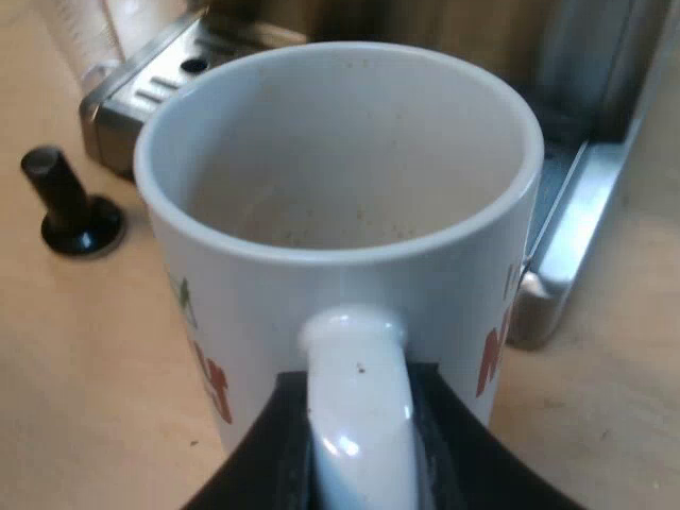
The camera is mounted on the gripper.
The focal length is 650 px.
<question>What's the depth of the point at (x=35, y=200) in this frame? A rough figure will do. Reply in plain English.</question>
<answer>The estimated depth of the point at (x=35, y=200) from the camera is 18 in.</answer>
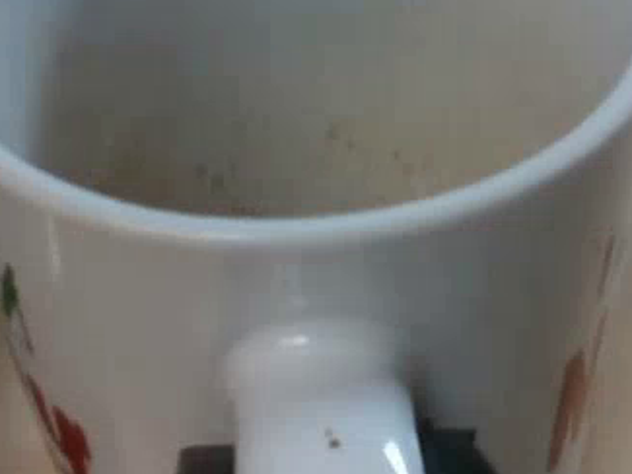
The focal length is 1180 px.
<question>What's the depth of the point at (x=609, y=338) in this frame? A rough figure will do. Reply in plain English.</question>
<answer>The estimated depth of the point at (x=609, y=338) from the camera is 9 in.</answer>
